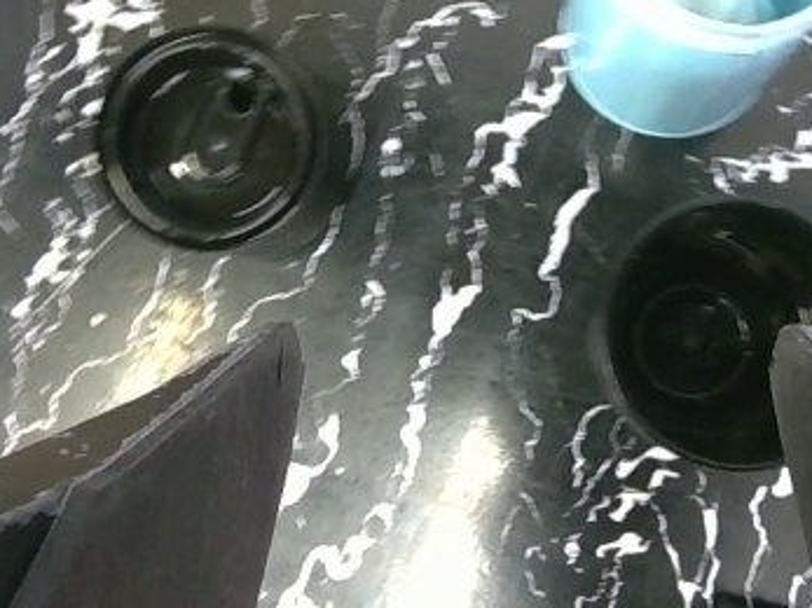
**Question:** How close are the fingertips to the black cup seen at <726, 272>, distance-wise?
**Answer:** 23 centimeters.

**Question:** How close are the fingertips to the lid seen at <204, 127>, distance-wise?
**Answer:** 27 centimeters.

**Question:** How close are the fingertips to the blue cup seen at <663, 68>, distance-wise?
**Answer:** 22 centimeters.

